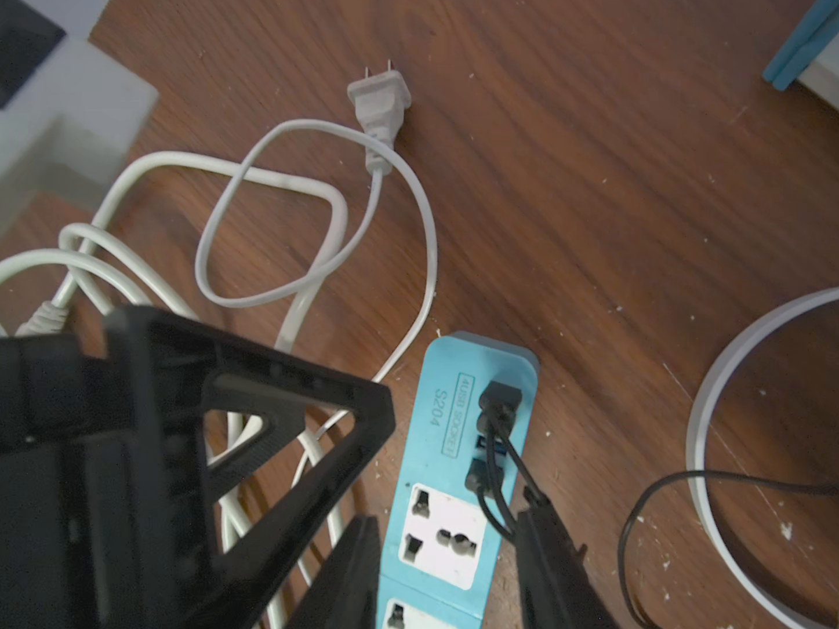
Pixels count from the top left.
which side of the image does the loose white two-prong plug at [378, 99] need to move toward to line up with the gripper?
right

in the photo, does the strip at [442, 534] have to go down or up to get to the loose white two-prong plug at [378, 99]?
up

